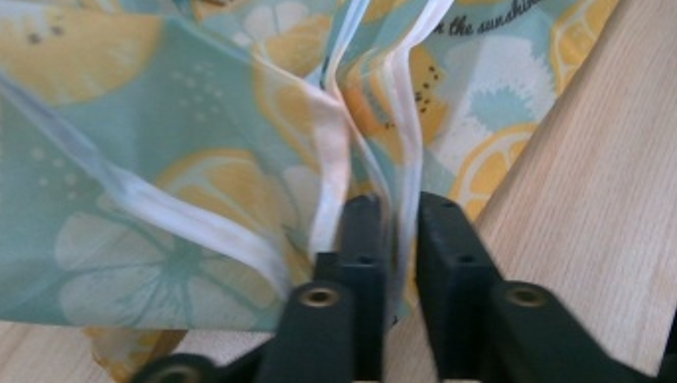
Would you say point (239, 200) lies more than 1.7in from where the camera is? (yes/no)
yes
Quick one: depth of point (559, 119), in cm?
around 16.1cm
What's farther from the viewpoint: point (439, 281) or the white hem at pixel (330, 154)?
the white hem at pixel (330, 154)
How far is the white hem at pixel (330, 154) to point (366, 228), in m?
around 0.024m
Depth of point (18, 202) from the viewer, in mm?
around 91mm
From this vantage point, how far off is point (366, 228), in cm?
around 9.1cm
